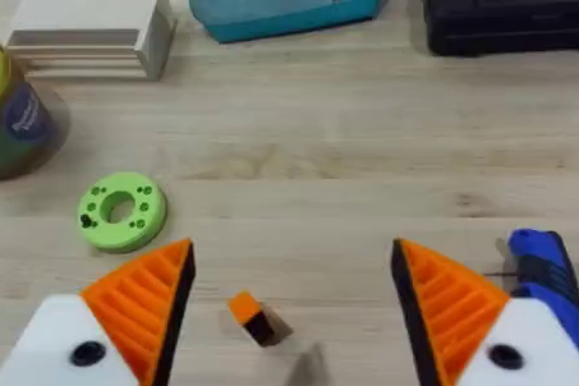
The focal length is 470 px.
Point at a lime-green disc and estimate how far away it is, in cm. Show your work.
Pixel: (116, 237)
Opposite edges: (78, 212), (165, 212)
Size in pixels = 165 - 78 = 87 px
Actual size: about 9.1 cm
Depth = focal length * actual size / size in pixels = 470 * 9.1 / 87 = 49.2 cm
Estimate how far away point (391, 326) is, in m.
0.419
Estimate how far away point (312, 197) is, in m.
0.483
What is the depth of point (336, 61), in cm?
55.7
